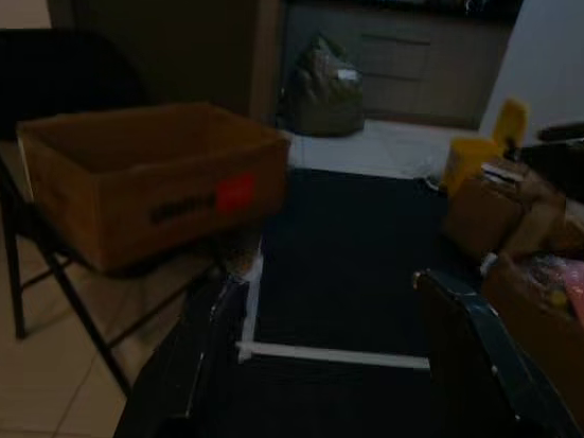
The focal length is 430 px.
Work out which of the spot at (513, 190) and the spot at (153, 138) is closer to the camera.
The spot at (153, 138).
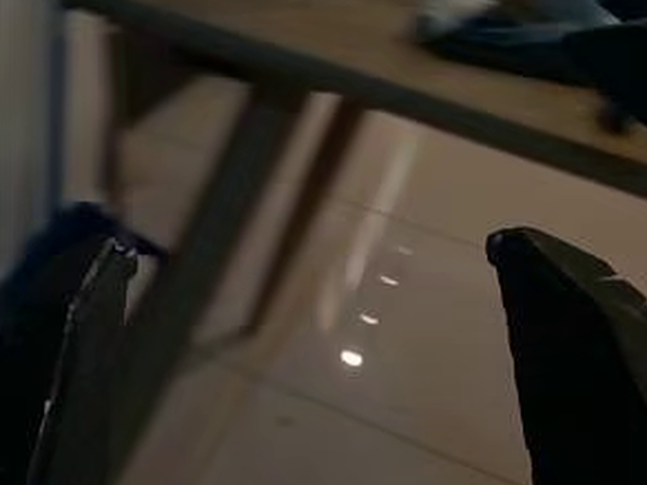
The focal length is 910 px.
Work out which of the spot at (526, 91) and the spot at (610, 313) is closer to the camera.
The spot at (610, 313).
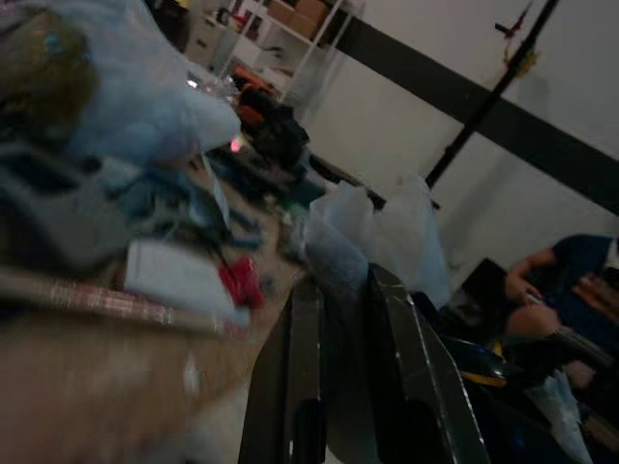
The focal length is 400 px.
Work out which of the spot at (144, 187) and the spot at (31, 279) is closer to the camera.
The spot at (31, 279).
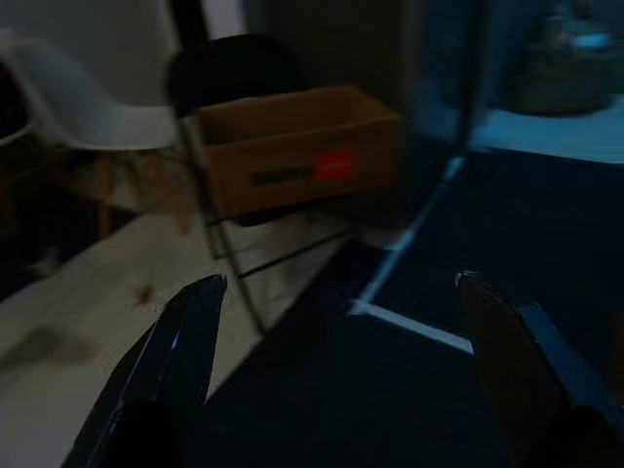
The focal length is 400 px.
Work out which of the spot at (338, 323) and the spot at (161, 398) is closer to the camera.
The spot at (161, 398).
